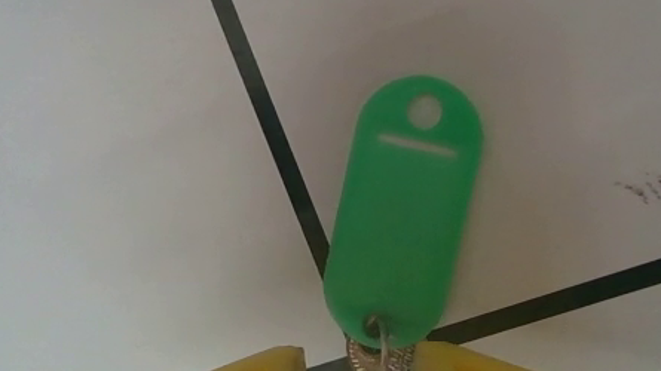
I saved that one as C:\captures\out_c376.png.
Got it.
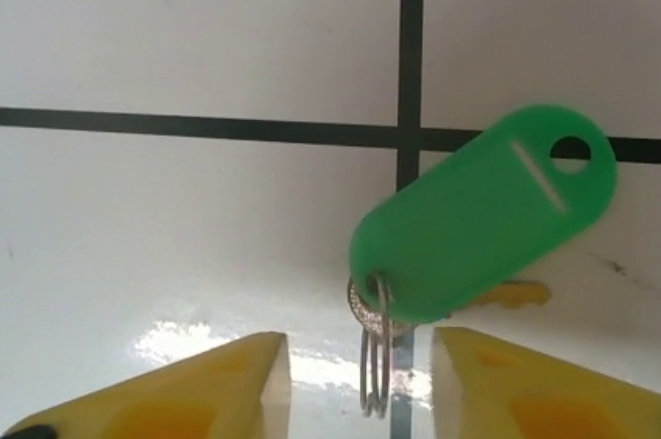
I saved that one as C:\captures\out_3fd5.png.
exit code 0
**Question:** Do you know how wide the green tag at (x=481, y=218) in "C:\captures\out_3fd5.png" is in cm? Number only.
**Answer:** 2.2

